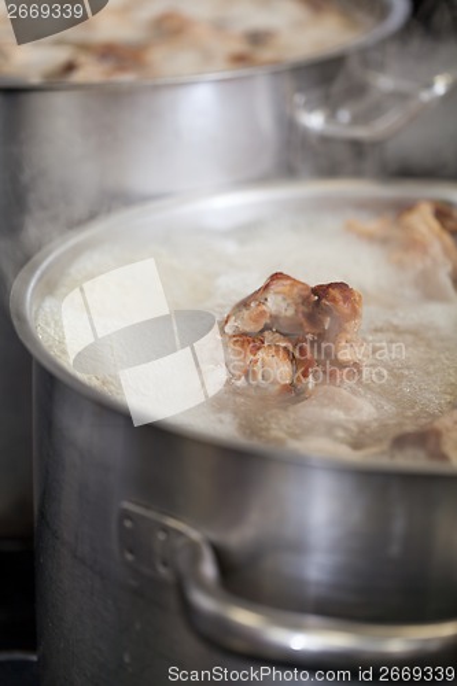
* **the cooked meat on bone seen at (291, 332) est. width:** 9.1 cm
